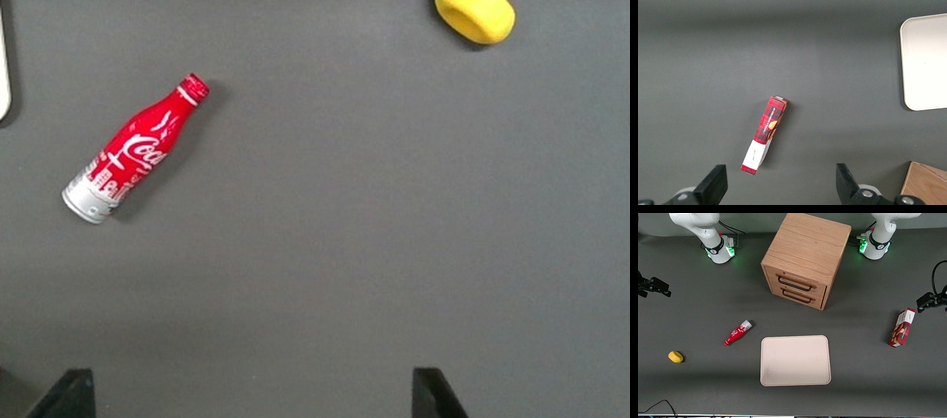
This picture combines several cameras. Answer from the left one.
the bottle at <135, 149> span across - 5.1 cm.
the bottle at <135, 149> overall length - 19.3 cm.
